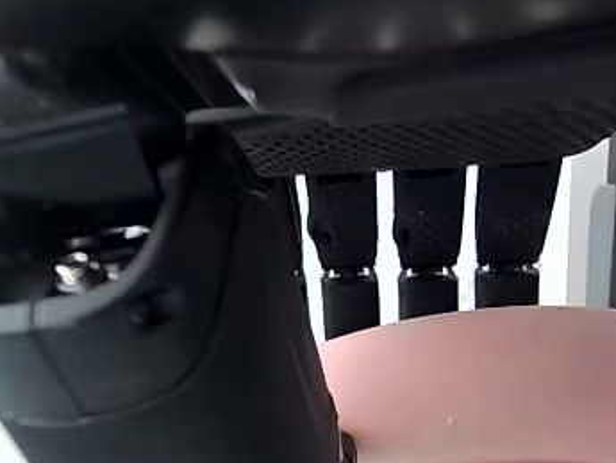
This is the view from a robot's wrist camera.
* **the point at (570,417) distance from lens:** 134 millimetres
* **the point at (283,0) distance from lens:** 48 millimetres
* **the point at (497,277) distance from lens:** 137 millimetres
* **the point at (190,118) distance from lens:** 57 millimetres
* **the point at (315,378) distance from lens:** 74 millimetres
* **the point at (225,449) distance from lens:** 60 millimetres
